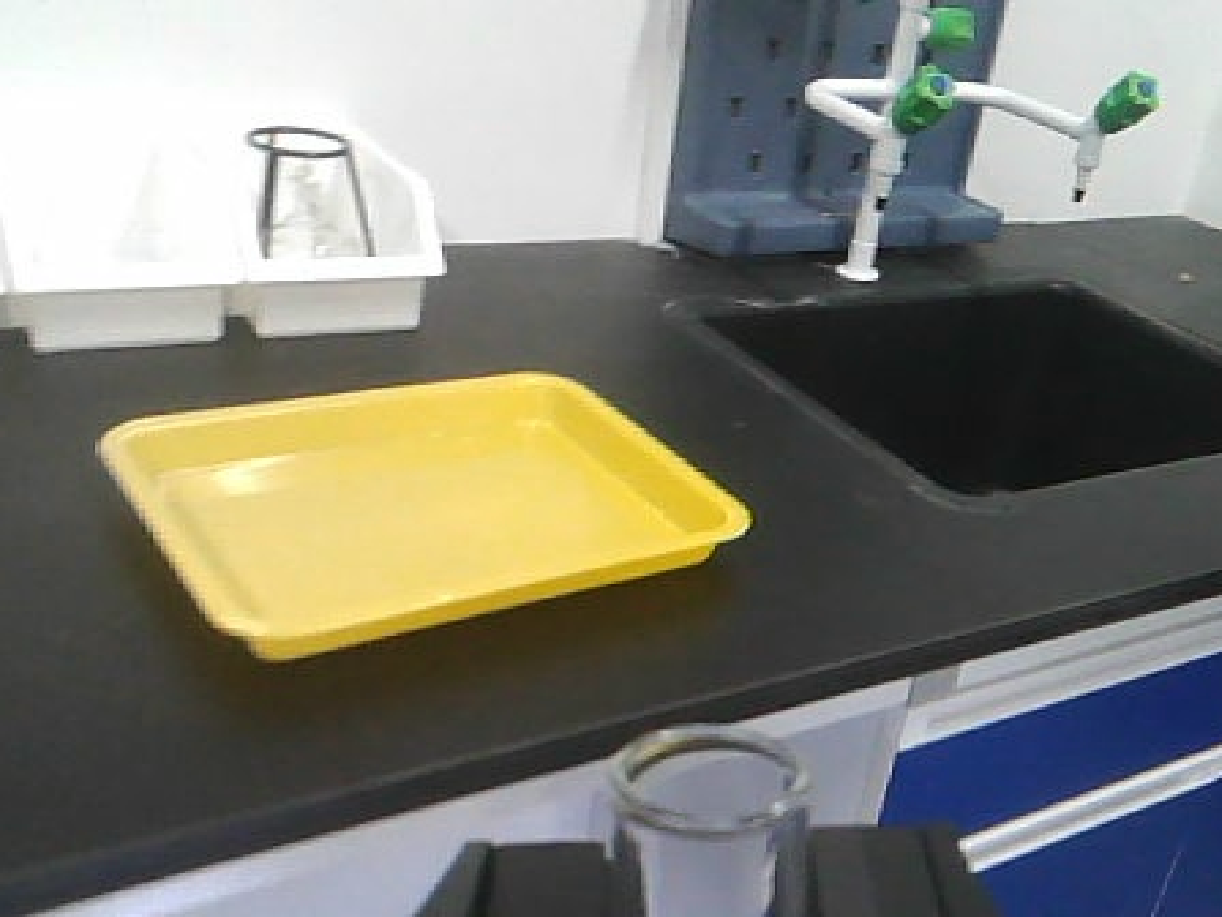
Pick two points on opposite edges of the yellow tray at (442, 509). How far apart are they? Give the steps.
Physical span ~ 33.6 cm
Endpoints: (160, 545), (702, 477)
Apparent span = sqrt((702 - 160)**2 + (545 - 477)**2) = 546 px
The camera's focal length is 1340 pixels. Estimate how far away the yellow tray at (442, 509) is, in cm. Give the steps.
Distance from the camera = focal length * physical span / apparent span = 1340 * 33.6 / 546 = 82.5 cm
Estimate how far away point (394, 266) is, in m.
1.079
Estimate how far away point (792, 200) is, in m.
1.475
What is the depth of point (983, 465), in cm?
160.0
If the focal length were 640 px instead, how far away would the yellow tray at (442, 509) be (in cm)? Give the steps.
Distance from the camera = focal length * physical span / apparent span = 640 * 33.6 / 546 = 39.4 cm
